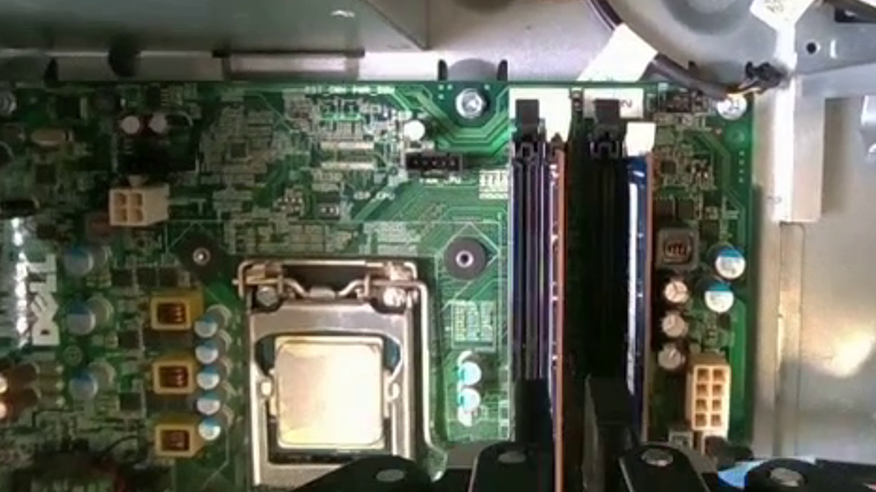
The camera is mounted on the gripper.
Input: Do you know how wide the square metal CPU socket near (329, 406) is? Use centimeters.
Output: Best guess: 3.0 cm.
Input: Please tell me the depth of the green motherboard near (141, 260) as seen from the camera. Use centimeters.
Output: Around 21.1 cm.
